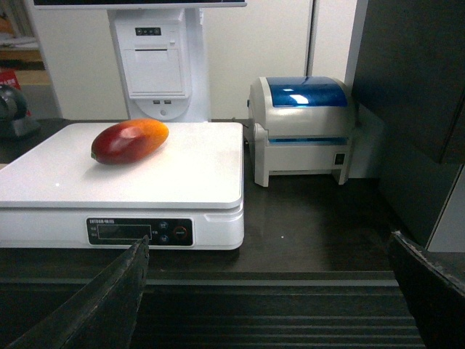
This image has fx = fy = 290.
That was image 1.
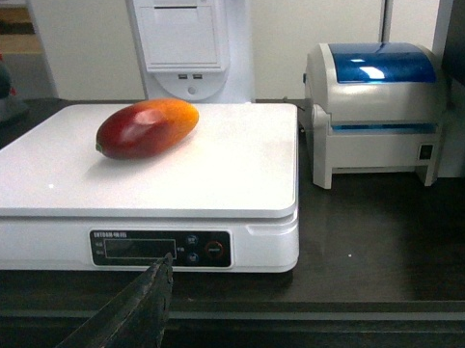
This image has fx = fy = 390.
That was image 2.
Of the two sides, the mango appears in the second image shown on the left.
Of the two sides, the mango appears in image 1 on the left.
